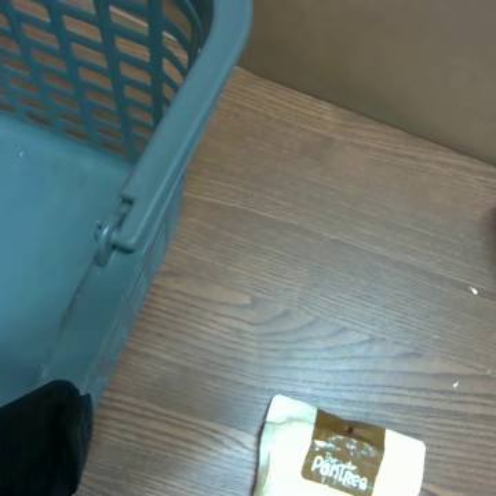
- fingertips to the tan bag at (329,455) under 0.6 m?
- Yes
- Is the grey basket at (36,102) at a distance of less than 1 m from the tips of the gripper fingers?
- Yes
